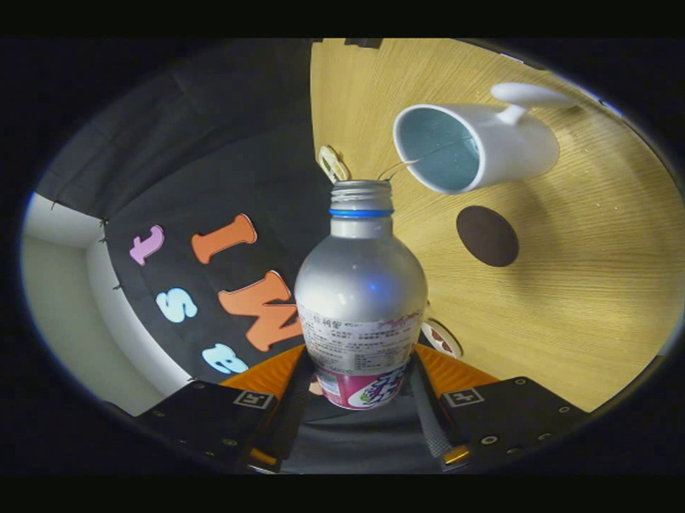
Which sits in front relative to the camera, the spot at pixel x=350, y=382 or the coaster?
spot at pixel x=350, y=382
is the bottle near x=361, y=299 further away than 50 mm from cam
yes
